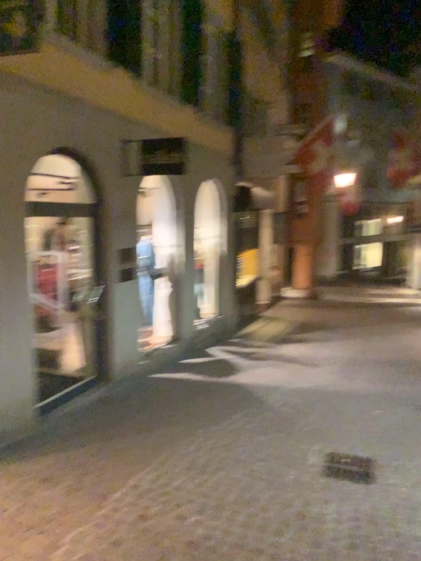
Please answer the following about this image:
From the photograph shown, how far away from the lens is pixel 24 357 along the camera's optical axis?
4.04 meters

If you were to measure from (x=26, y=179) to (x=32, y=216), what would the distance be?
1.34 feet

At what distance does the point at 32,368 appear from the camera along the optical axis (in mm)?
4234

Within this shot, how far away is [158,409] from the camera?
193 inches

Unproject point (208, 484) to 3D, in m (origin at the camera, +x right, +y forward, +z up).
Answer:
(-0.01, 3.36, -1.51)

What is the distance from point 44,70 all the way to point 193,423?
3.53 m

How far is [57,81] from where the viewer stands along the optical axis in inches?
165

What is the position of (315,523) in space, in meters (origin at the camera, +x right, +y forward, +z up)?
(0.66, 2.90, -1.56)

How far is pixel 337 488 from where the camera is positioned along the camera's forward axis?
3.37 metres

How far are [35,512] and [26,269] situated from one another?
6.46ft

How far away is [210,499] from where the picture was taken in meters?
3.14

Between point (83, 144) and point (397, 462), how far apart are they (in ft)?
13.8

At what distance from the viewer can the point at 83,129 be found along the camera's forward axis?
4.77 m

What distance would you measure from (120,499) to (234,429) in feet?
5.30

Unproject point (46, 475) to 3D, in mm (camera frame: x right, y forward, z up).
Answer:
(-1186, 3375, -1460)

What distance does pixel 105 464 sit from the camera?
3.60 m

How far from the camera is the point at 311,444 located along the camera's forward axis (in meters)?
4.16
